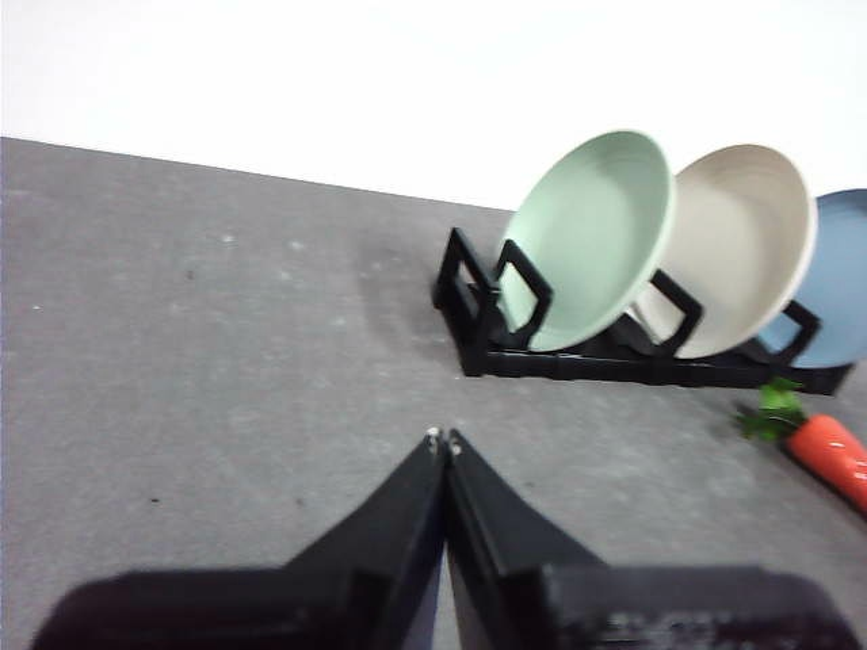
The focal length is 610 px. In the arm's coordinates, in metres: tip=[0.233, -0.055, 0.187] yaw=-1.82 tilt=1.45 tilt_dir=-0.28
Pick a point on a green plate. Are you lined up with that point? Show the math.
Green plate: pixel (589, 237)
Where the gripper would land if lowered straight down: below the image
Gap right in the image ≈ 0.147 m
Gap up in the image ≈ 0.406 m
Image right, in the arm's axes = (cos(yaw), sin(yaw)) = (cos(-1.82), sin(-1.82)) = (-0.247, -0.969)
Image up, in the arm's axes = (-sin(yaw), cos(yaw)) = (0.969, -0.247)
Move = gap right * image right + gap up * image up = 0.147 * (-0.247, -0.969) + 0.406 * (0.969, -0.247) = (0.357, -0.243) m
New position = tip + move = (0.233, -0.055) + (0.357, -0.243) = (0.590, -0.298) m
Distance to move = sqrt(0.357^2 + (-0.243)^2) = 0.432 m
Lined up (within 0.02 m)? 0.432 >= 0.02, so no
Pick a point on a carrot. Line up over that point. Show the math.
Carrot: pixel (835, 455)
Where the gripper would land if lowered straight down: below the image
Gap right in the image ≈ 0.338 m
Gap up in the image ≈ 0.261 m
Image right, in the arm's axes = (cos(yaw), sin(yaw)) = (cos(-1.82), sin(-1.82)) = (-0.247, -0.969)
Image up, in the arm's axes = (-sin(yaw), cos(yaw)) = (0.969, -0.247)
Move = gap right * image right + gap up * image up = 0.338 * (-0.247, -0.969) + 0.261 * (0.969, -0.247) = (0.169, -0.392) m
New position = tip + move = (0.233, -0.055) + (0.169, -0.392) = (0.402, -0.447) m
Distance to move = sqrt(0.169^2 + (-0.392)^2) = 0.427 m
Already lined up (within 0.02 m)? 0.427 >= 0.02, so no
